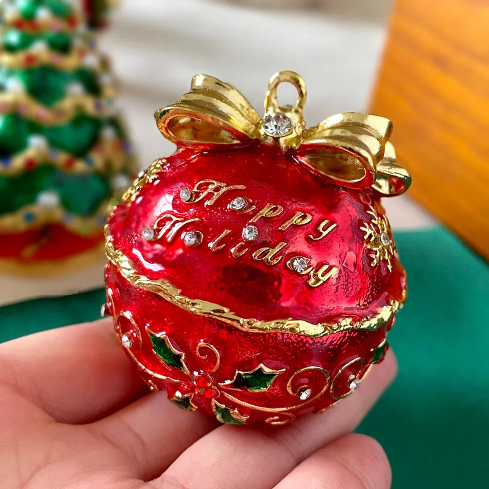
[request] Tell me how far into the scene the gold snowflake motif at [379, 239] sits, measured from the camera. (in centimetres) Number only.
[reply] 16.7
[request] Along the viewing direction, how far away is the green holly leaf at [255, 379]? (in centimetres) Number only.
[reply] 16.0
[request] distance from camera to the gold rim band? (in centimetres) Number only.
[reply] 15.4
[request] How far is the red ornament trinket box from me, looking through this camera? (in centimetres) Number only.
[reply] 15.6
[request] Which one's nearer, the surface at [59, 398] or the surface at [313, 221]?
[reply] surface at [313, 221]
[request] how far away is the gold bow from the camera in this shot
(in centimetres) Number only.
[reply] 16.1
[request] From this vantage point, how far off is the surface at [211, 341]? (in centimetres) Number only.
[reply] 15.8
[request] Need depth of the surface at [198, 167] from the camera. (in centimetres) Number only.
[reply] 16.6
